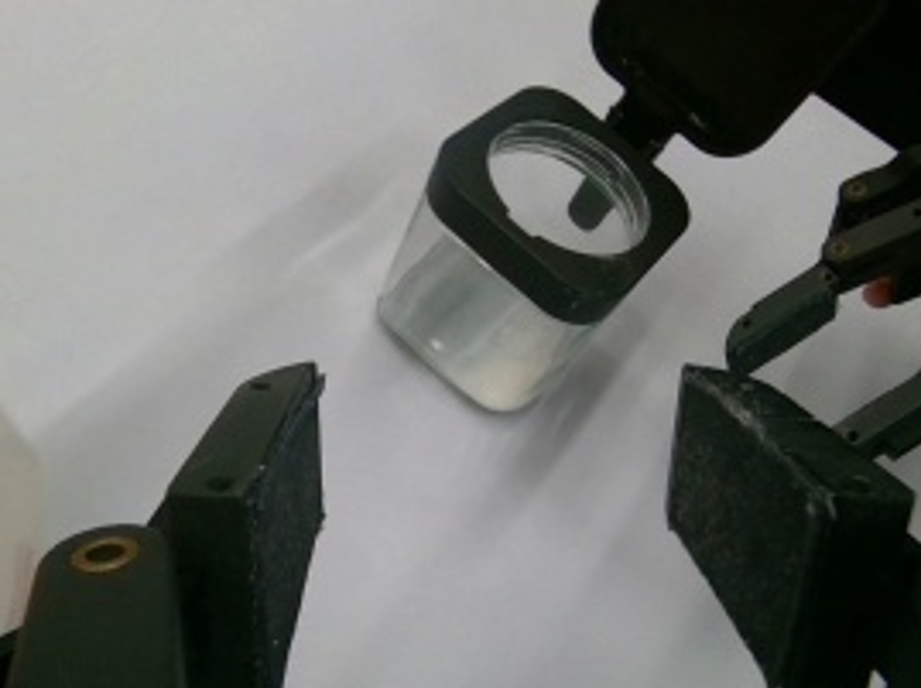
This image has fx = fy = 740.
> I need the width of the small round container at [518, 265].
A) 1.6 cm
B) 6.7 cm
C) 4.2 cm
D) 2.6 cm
B)
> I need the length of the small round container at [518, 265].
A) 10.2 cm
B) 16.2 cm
A)
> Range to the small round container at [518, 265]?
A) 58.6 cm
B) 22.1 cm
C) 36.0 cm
B)
